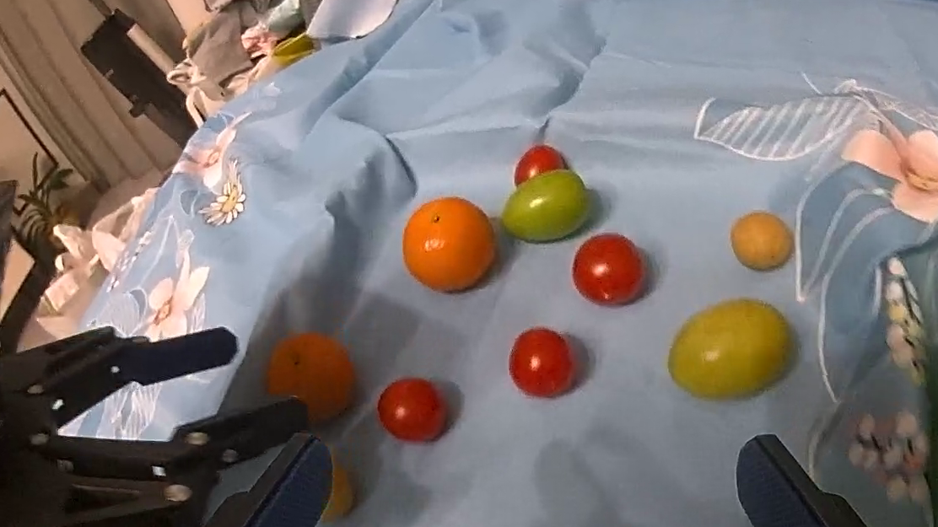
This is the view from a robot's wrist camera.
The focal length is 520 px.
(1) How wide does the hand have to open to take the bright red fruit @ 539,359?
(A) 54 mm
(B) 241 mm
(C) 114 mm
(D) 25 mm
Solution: D
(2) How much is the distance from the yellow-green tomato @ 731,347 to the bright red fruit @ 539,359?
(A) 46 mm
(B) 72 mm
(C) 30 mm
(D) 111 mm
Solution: B
